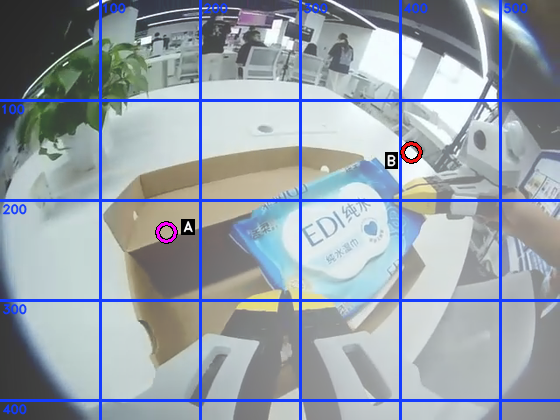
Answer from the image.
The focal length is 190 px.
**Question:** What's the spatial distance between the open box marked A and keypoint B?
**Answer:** Around 35.0 inches.

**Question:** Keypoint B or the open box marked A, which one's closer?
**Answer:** The open box marked A, I think.

